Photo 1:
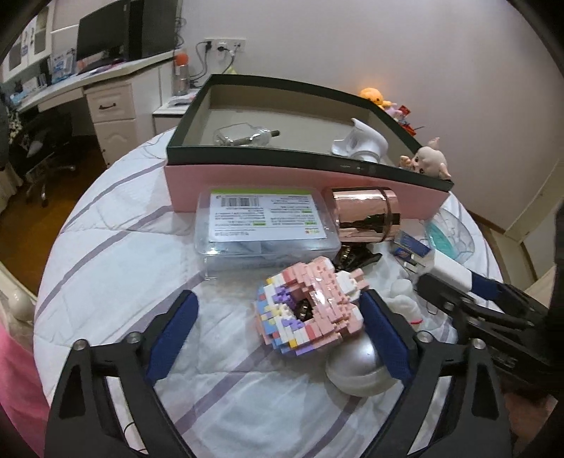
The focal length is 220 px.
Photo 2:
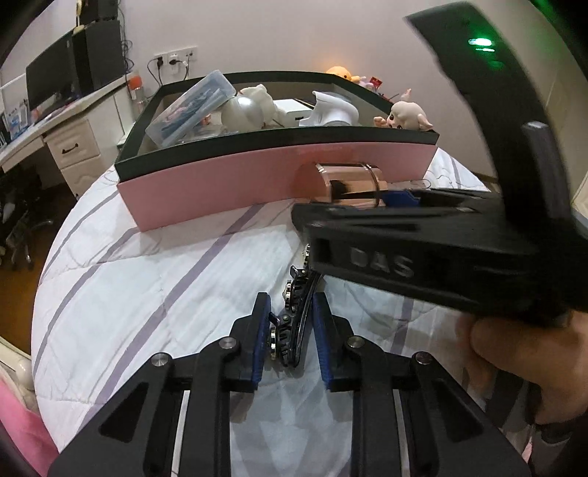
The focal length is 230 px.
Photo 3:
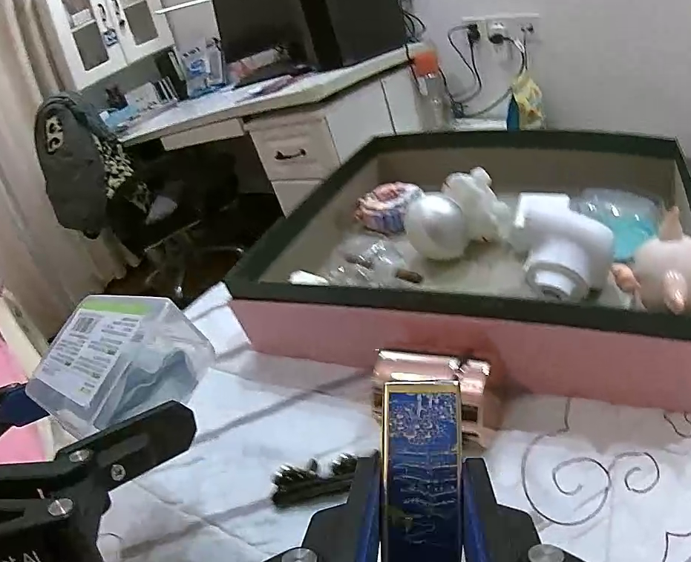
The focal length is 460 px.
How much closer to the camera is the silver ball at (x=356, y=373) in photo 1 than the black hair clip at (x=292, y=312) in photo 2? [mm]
27 mm
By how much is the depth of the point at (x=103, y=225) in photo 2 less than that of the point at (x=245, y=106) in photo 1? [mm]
161 mm
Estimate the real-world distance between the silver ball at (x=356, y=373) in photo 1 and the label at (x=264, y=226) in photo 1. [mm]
about 99 mm
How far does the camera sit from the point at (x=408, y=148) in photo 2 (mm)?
about 173 mm
